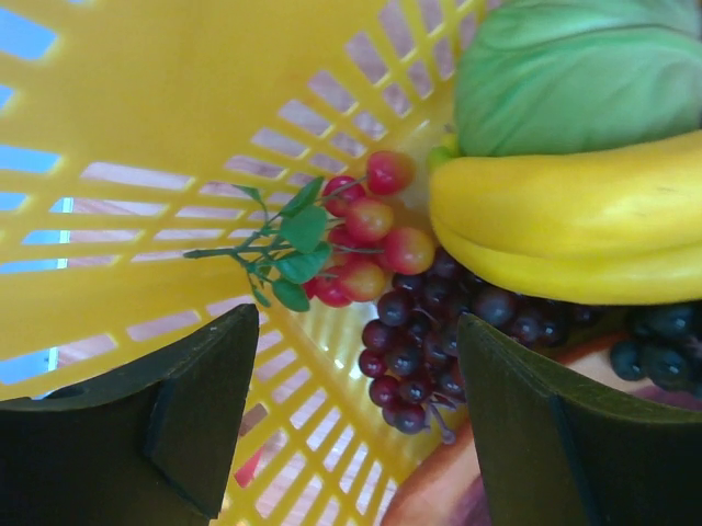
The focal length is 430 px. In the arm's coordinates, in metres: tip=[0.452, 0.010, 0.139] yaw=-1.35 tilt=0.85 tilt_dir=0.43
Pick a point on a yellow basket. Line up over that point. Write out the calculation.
Yellow basket: at (149, 104)
Where the gripper would land: (392, 296)
Gap right in the image ≈ -0.046 m
Gap up in the image ≈ 0.063 m
Image right, in the arm's axes = (cos(yaw), sin(yaw)) = (cos(-1.35), sin(-1.35)) = (0.219, -0.976)
Image up, in the arm's axes = (-sin(yaw), cos(yaw)) = (0.976, 0.219)
Move = gap right · image right + gap up · image up = -0.046 · (0.219, -0.976) + 0.063 · (0.976, 0.219) = (0.051, 0.059) m
Target = tip + move = (0.452, 0.010) + (0.051, 0.059) = (0.503, 0.069) m
Length of the move = √(0.051² + 0.059²) = 0.078 m
Lined up before the move (within 0.02 m)? 0.078 ≥ 0.02, so no
